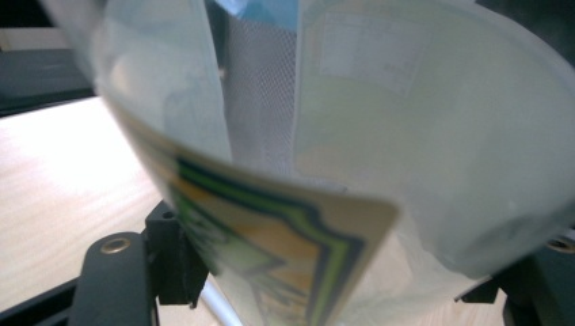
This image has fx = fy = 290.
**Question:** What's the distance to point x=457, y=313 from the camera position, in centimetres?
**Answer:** Around 26.6 cm.

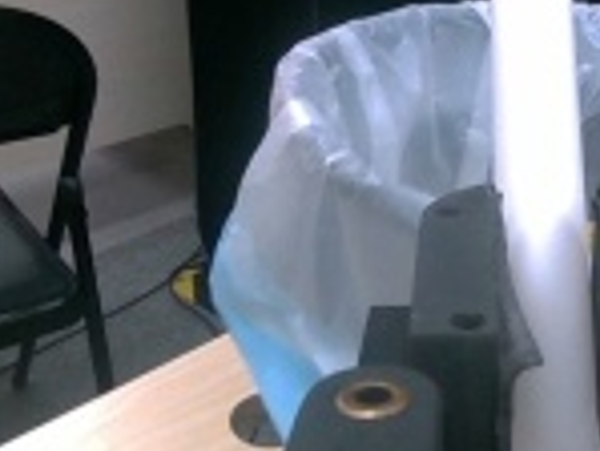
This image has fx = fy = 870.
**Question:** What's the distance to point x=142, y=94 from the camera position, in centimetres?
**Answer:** Around 185.7 cm.

